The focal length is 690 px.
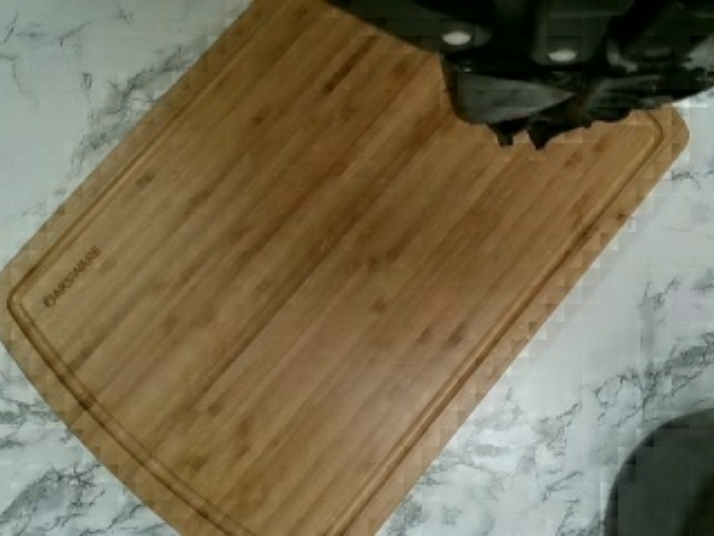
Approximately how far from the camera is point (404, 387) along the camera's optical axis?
0.432m

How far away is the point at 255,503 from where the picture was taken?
0.430 m

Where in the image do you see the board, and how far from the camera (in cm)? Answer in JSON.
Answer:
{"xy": [313, 291], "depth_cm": 44.8}

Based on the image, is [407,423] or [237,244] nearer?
[407,423]

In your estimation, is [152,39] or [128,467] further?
[152,39]

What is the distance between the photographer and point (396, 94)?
1.529ft

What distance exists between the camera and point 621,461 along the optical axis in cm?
42.3

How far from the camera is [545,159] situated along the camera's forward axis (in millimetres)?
447

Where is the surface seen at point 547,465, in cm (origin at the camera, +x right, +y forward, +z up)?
(11.9, 42.5, -12.3)

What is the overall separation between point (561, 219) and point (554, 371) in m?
0.098

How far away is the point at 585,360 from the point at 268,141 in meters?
0.254

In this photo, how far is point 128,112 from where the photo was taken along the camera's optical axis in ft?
1.638

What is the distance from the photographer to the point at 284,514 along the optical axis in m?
0.427

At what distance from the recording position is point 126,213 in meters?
0.473

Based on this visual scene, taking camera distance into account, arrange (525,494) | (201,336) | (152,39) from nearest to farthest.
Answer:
(525,494)
(201,336)
(152,39)

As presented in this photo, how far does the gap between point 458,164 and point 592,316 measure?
133 millimetres

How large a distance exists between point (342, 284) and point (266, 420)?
97 mm

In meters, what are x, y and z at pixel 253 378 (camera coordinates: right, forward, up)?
(-0.065, 0.442, -0.070)
